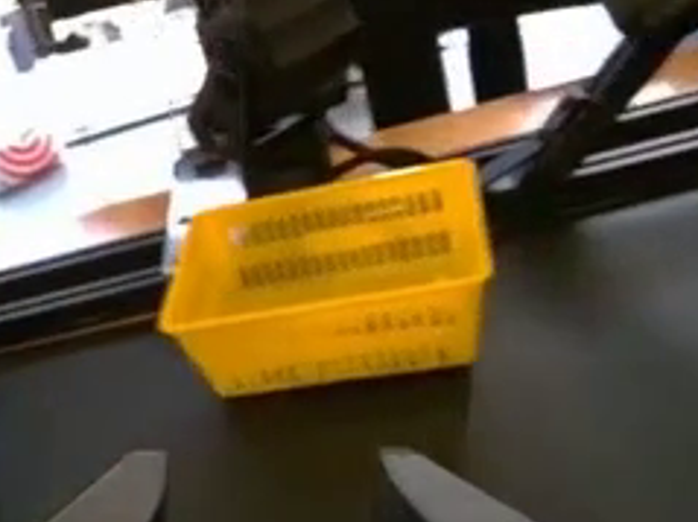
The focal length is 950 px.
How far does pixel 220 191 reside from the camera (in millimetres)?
642

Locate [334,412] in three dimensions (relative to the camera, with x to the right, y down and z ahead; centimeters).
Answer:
(-0.8, 7.3, 45.8)

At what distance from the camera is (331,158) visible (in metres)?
0.55

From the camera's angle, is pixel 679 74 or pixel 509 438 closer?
pixel 509 438

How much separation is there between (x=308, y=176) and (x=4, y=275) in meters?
0.24

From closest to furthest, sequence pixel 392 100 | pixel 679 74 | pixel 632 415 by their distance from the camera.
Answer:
pixel 632 415 → pixel 679 74 → pixel 392 100

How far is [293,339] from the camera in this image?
1.498 feet

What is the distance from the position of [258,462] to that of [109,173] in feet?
7.96

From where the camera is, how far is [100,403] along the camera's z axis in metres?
0.50

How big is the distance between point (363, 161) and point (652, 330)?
190 millimetres

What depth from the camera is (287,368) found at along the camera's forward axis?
0.47m

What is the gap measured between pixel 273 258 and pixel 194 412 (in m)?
0.11

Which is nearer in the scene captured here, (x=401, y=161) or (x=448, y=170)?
(x=448, y=170)

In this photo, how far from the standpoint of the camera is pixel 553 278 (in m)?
0.52

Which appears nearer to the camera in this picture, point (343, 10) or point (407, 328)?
point (407, 328)

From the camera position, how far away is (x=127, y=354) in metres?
0.54

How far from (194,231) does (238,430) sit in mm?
122

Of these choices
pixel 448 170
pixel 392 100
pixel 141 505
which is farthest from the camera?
pixel 392 100

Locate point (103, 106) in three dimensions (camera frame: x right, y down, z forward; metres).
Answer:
(-0.790, -0.501, 2.997)

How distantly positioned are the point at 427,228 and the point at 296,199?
72 mm

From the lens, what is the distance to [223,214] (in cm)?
53.0

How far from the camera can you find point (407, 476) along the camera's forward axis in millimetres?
97

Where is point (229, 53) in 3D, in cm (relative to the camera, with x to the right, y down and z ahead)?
(-6.5, -11.1, 51.3)
